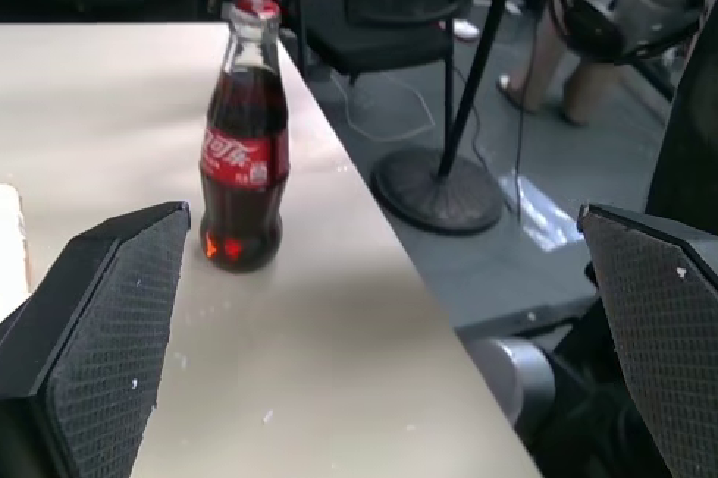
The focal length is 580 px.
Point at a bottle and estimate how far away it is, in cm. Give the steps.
Pixel: (245, 147)
Endpoints: (204, 134), (287, 134)
Apparent size = 287 - 204 = 83 px
Actual size: about 4.9 cm
Distance from the camera = focal length * actual size / apparent size = 580 * 4.9 / 83 = 34.2 cm
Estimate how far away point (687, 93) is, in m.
0.32
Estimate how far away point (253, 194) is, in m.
0.35
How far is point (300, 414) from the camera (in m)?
0.32
